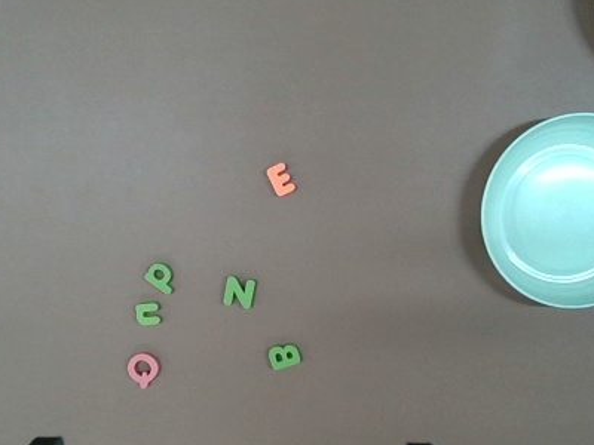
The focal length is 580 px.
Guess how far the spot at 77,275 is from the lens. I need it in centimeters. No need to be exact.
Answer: That's 61 centimeters.
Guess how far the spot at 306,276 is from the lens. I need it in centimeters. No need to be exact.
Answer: That's 61 centimeters.
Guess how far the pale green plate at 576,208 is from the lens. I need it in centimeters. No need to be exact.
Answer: That's 61 centimeters.
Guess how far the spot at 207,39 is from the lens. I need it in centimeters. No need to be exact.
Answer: That's 60 centimeters.
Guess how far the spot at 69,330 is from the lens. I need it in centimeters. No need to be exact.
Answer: That's 61 centimeters.
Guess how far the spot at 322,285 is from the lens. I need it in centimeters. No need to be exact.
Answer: That's 62 centimeters.
